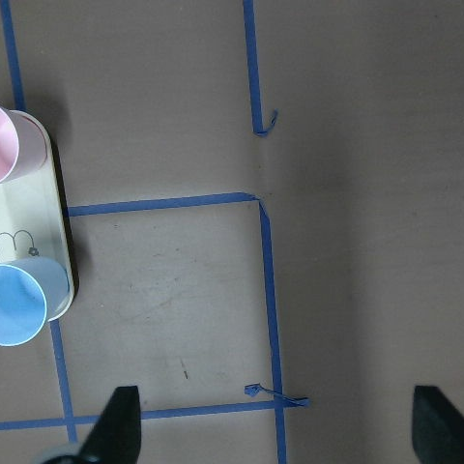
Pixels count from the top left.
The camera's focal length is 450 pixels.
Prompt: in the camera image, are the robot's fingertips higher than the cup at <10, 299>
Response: no

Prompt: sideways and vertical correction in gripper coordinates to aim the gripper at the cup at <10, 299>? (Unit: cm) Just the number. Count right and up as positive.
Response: [-25.8, -4.4]

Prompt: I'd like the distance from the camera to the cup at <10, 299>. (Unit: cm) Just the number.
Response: 46.1

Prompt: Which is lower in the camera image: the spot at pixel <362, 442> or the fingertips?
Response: the spot at pixel <362, 442>

